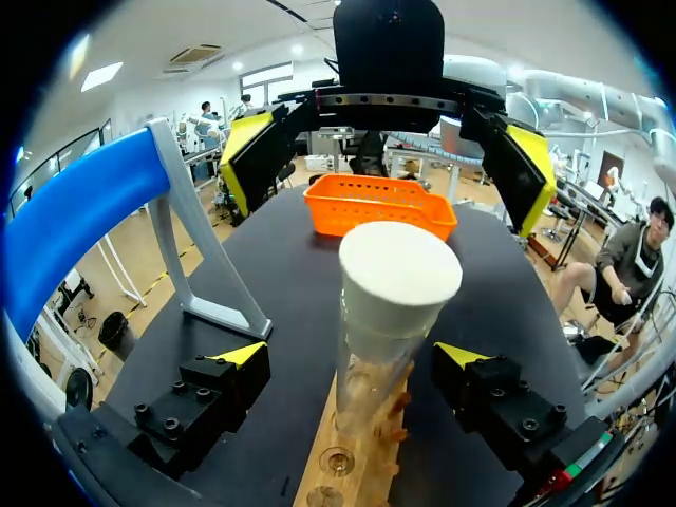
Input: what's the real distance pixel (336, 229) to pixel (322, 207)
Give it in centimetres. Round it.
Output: 6
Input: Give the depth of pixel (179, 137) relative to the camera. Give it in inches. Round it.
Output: 69
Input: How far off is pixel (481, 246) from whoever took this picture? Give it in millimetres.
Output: 438
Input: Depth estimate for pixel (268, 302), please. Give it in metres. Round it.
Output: 0.31
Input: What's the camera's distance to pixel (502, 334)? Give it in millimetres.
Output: 261
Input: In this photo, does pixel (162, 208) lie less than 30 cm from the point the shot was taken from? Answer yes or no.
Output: yes
